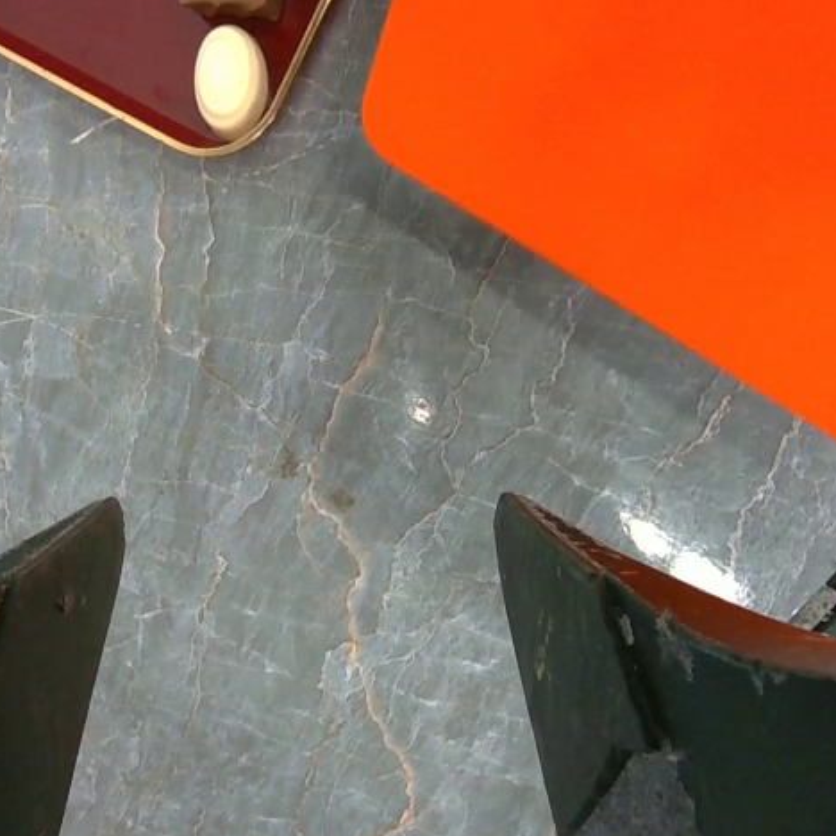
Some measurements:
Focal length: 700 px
- How far is the red tray at 120,52 displaced sideways from the gripper fingers?
- 7.5 cm left.
- depth of the red tray at 120,52
- Approximately 27.5 cm.
